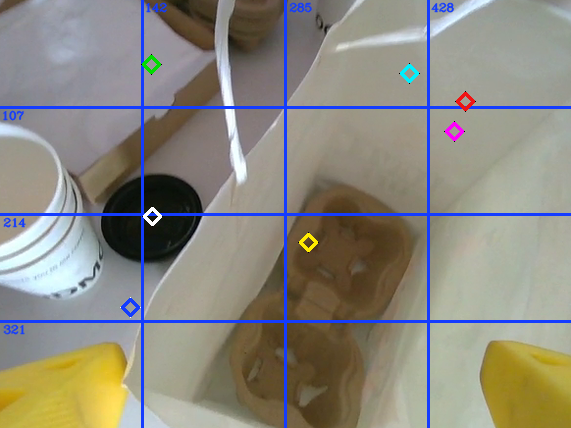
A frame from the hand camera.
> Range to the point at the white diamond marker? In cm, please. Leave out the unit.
37.1
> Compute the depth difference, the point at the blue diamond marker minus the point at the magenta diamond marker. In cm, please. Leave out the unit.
9.5
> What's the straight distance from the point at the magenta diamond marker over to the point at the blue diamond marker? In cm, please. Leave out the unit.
29.5
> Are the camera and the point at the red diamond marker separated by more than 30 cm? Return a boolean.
false
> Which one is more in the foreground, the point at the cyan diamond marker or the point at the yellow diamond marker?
point at the cyan diamond marker
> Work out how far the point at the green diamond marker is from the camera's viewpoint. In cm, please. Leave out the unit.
42.3
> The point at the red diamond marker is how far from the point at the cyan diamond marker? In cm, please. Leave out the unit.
3.7
